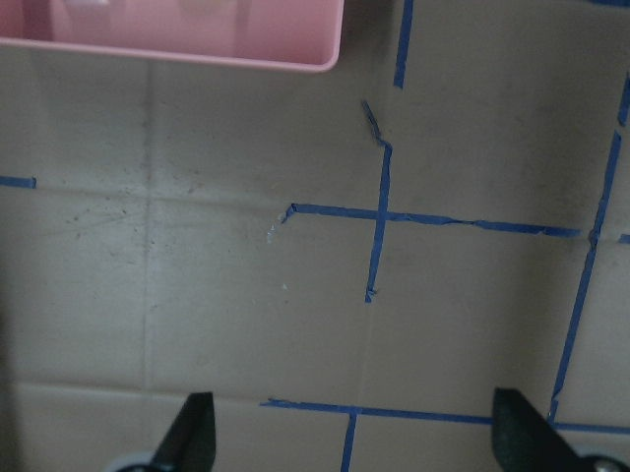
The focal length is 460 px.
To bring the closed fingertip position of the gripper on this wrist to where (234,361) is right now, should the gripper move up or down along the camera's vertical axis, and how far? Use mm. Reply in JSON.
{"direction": "down", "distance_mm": 89}

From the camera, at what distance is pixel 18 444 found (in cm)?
55.9

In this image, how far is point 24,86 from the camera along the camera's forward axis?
0.47 metres

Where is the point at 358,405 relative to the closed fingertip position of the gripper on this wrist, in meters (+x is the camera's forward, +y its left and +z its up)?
(0.389, -0.038, -0.146)

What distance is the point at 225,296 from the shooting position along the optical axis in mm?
518

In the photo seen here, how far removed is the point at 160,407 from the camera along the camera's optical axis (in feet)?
1.80

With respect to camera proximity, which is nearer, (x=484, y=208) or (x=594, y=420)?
(x=484, y=208)

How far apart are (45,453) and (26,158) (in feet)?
1.19

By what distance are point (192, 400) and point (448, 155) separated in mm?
410

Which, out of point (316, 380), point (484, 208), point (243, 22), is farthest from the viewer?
point (316, 380)

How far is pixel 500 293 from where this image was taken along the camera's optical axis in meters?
0.52

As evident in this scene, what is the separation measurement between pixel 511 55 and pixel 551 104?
6.7 centimetres

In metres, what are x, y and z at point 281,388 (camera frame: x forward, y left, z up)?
(0.543, 0.043, -0.182)

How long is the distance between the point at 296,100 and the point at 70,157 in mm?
246

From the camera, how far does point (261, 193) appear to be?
0.49 m

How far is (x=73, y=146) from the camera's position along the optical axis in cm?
48.0

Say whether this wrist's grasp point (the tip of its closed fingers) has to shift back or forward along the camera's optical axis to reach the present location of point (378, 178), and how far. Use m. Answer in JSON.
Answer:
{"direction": "forward", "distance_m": 0.329}

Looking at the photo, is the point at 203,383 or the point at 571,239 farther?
the point at 203,383

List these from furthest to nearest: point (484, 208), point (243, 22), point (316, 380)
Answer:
point (316, 380) → point (484, 208) → point (243, 22)

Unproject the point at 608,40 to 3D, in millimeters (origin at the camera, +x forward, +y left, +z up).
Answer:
(458, -294, 197)

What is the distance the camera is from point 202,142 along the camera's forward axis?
48.0 centimetres

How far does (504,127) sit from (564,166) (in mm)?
79

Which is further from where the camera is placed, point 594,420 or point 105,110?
point 594,420

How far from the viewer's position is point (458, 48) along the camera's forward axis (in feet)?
1.51

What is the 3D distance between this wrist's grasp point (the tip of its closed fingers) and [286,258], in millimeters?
352

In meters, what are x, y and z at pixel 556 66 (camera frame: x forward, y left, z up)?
(0.464, -0.243, 0.173)

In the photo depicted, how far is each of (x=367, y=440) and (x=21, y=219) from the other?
1.549 ft
